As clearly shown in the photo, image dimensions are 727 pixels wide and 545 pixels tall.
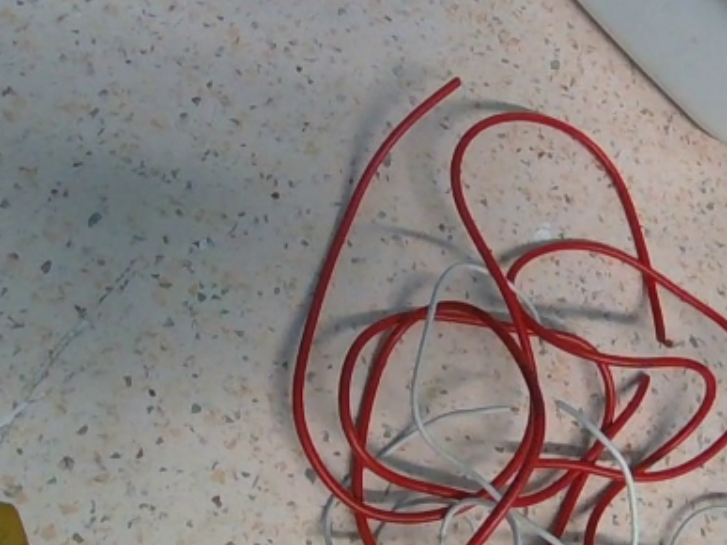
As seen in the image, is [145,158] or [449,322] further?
[449,322]

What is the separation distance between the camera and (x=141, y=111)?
0.222m

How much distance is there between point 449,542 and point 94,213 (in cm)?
14.5

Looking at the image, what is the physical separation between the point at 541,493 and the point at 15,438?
15.5 centimetres

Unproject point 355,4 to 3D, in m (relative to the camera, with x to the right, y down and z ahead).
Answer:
(-0.003, -0.093, 0.256)

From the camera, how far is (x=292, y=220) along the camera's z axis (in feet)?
0.755

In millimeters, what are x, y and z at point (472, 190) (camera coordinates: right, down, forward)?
(38, -28, 255)

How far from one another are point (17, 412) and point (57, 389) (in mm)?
11

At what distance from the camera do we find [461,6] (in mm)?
271

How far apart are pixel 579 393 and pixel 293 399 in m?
0.103

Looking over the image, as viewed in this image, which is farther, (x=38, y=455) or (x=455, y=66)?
(x=455, y=66)

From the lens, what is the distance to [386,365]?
230mm

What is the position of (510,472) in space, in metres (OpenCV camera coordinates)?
(0.044, 0.061, 0.220)

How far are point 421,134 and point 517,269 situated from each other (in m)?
0.057

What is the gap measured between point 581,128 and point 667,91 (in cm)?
4.4

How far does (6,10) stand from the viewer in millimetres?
215

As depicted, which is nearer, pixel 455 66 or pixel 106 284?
pixel 106 284

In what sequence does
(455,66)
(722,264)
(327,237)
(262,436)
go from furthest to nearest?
(722,264) → (455,66) → (327,237) → (262,436)

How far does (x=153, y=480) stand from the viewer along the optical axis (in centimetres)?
20.0

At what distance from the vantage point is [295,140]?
0.777ft

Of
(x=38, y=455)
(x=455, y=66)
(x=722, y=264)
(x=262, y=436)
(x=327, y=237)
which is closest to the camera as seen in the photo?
(x=38, y=455)

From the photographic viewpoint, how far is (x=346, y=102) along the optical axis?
246 millimetres

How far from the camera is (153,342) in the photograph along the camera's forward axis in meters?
0.208
